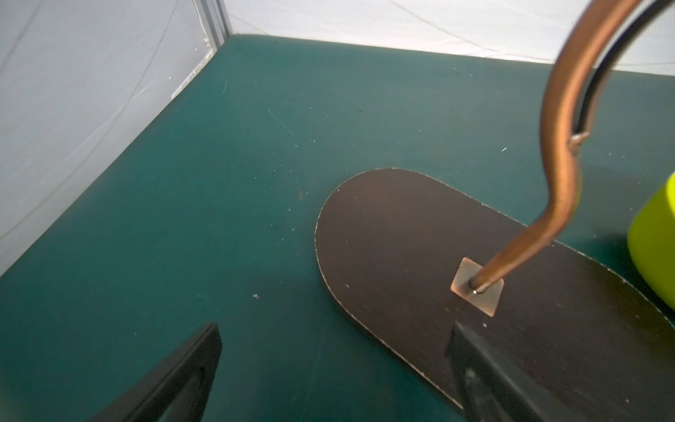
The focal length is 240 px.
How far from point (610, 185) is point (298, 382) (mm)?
285 millimetres

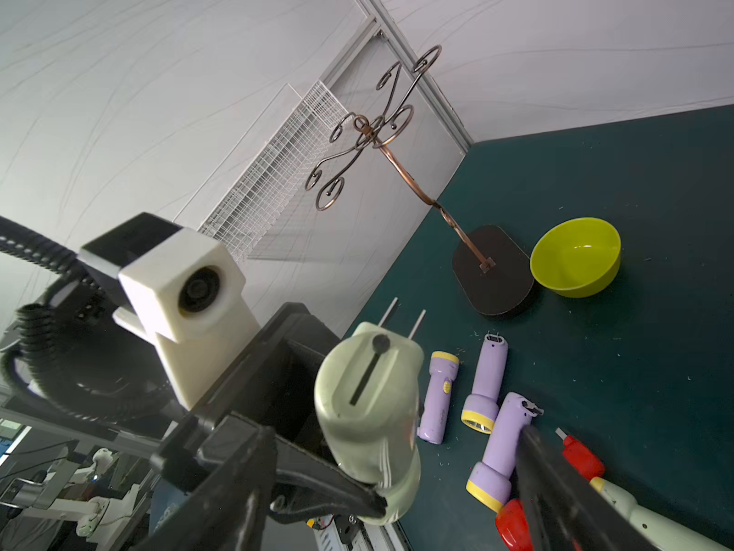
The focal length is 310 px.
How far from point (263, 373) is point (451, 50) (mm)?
787 millimetres

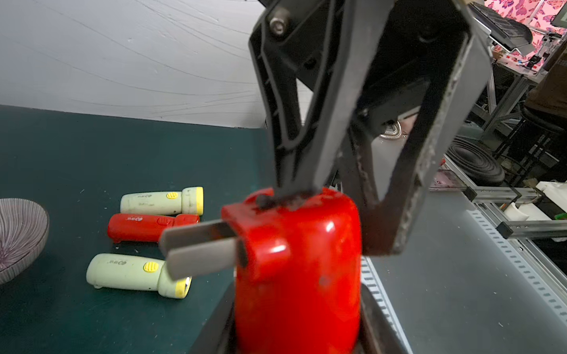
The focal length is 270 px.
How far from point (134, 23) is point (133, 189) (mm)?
344 millimetres

